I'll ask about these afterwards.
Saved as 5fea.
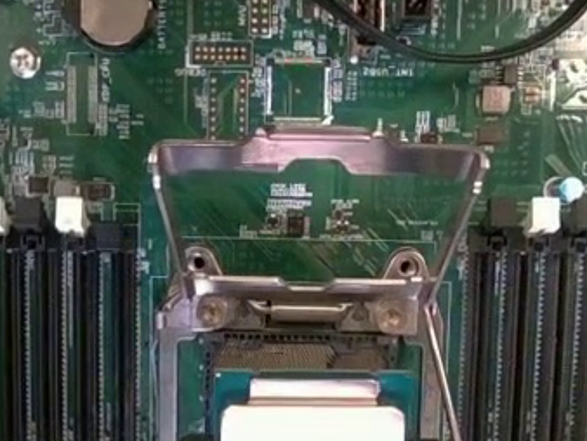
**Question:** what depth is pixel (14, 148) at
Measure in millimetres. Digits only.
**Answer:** 182

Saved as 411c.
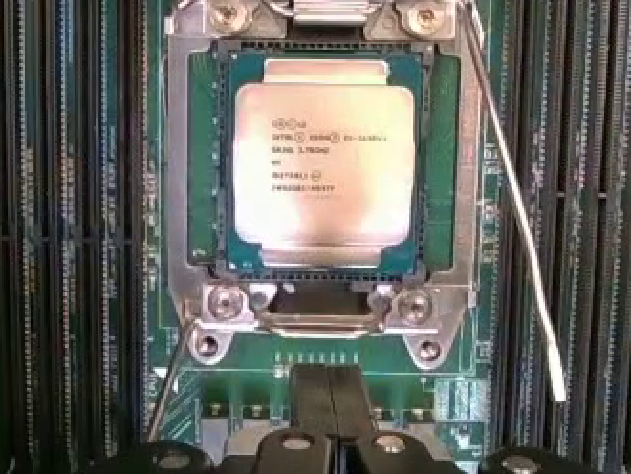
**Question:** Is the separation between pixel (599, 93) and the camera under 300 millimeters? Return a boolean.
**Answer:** True

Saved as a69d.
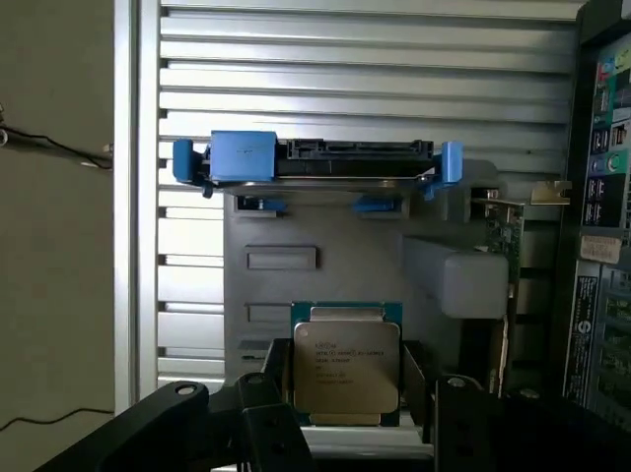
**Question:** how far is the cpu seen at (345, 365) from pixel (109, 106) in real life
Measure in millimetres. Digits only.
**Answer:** 1263

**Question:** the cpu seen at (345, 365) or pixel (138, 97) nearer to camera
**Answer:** cpu seen at (345, 365)

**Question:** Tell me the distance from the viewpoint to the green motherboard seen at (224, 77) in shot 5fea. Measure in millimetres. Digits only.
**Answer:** 183

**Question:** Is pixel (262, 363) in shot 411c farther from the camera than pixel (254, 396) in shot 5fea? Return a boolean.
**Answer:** True

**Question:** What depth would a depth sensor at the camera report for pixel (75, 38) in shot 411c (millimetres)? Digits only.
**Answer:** 177

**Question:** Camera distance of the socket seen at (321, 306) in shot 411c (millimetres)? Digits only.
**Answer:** 190

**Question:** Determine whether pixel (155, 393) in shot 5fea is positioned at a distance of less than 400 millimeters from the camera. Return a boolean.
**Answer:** True

